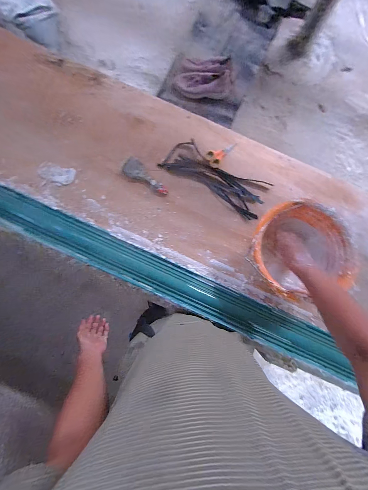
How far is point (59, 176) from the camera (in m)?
0.703
